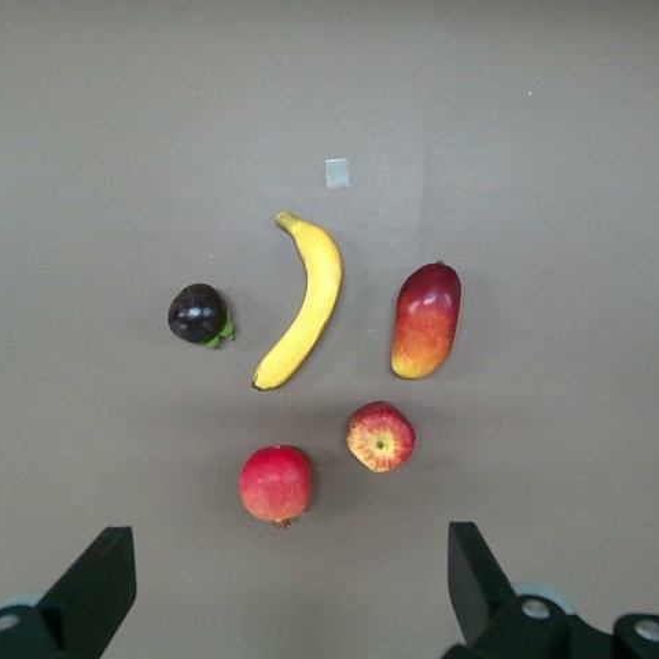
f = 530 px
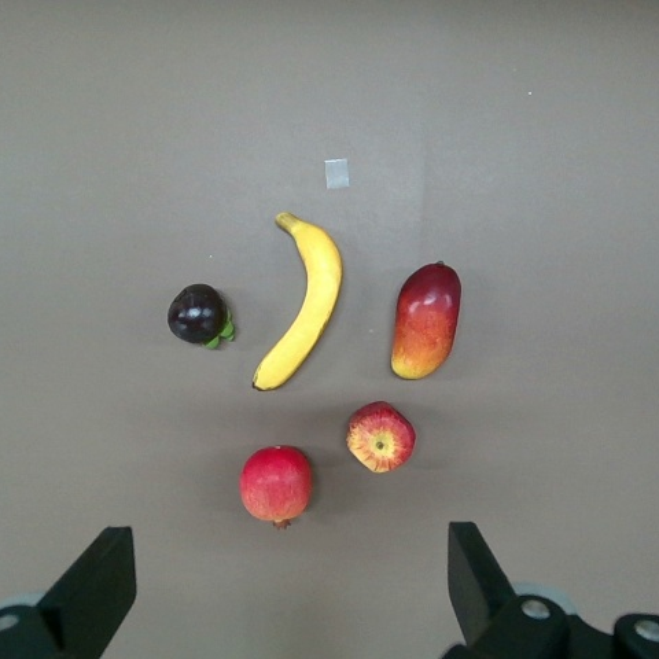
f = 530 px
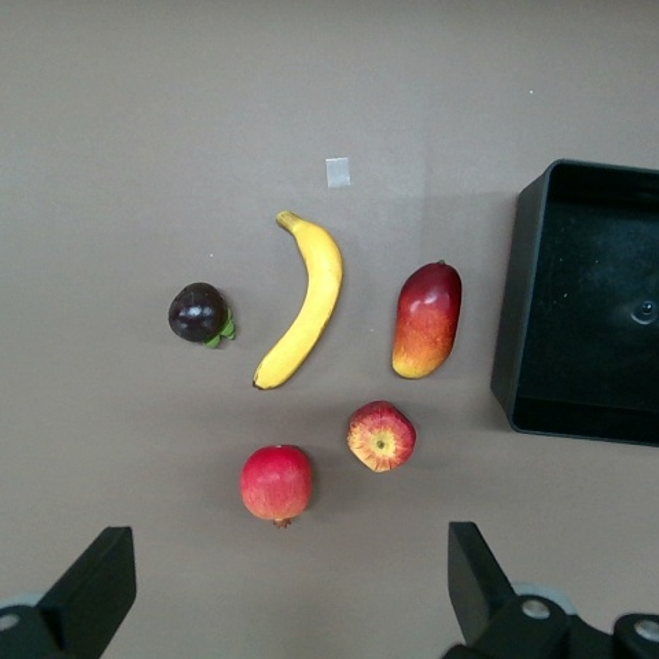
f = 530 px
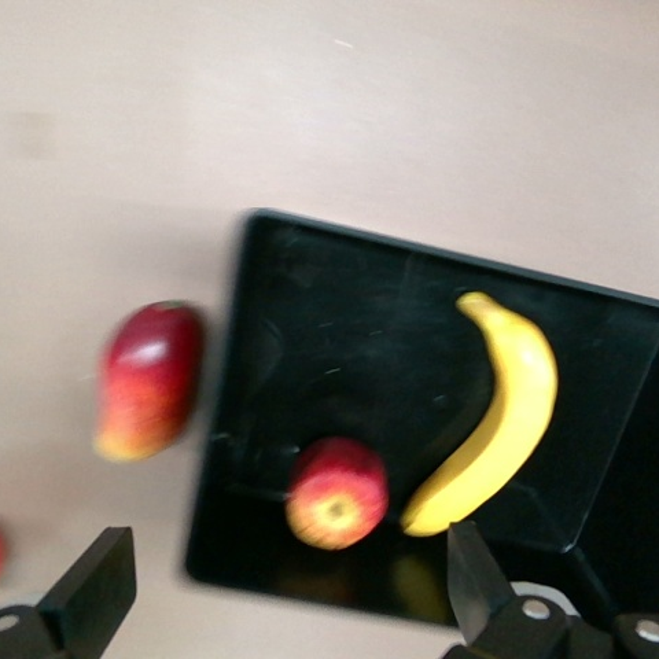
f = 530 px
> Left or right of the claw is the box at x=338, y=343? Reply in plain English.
Going by the photo, right.
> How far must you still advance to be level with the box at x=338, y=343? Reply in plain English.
The box at x=338, y=343 is 237 mm ahead.
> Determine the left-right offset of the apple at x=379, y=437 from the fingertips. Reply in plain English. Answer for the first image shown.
Probably 61 mm to the right.
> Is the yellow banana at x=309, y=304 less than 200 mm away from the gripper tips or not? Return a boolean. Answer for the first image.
False
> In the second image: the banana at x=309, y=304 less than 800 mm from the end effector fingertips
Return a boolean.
True
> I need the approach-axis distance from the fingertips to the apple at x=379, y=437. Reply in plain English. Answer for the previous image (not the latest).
363 mm.
